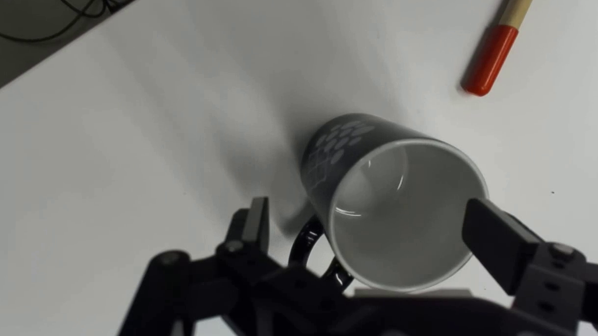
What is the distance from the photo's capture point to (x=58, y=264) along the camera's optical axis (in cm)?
27.9

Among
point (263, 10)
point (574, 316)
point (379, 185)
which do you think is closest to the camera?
point (574, 316)

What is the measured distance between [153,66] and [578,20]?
31.4 centimetres

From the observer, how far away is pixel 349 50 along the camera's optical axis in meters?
0.26

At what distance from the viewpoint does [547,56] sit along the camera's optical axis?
0.900ft

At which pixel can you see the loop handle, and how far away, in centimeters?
(305, 240), 27.3 centimeters

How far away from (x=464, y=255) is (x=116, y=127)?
0.793ft

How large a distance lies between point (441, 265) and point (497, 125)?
14.3 centimetres

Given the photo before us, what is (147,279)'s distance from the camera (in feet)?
0.32

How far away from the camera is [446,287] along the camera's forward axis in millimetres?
316

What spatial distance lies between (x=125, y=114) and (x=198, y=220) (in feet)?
0.31

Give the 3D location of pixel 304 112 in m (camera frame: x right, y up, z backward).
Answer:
(0.004, 0.041, -0.268)

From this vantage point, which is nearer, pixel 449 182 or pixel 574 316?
pixel 574 316

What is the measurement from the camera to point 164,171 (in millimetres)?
269

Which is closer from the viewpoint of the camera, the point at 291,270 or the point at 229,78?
the point at 291,270

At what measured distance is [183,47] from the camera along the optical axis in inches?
9.84

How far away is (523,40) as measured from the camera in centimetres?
27.0

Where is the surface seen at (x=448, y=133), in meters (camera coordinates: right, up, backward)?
(0.117, 0.027, -0.281)
